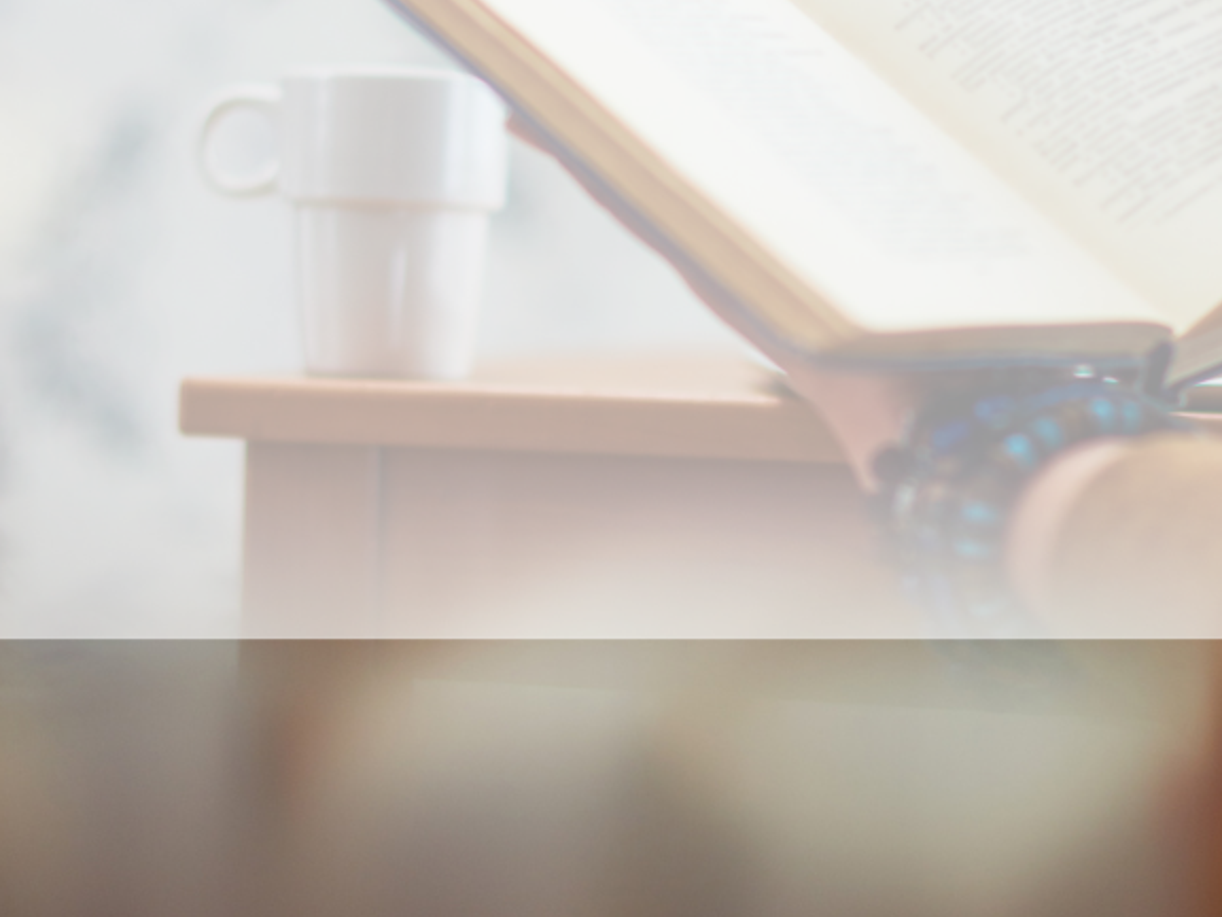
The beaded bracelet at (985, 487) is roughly 6.2 cm across.
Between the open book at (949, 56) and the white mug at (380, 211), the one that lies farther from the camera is the white mug.
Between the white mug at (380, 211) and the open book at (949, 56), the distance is 17.2 cm.
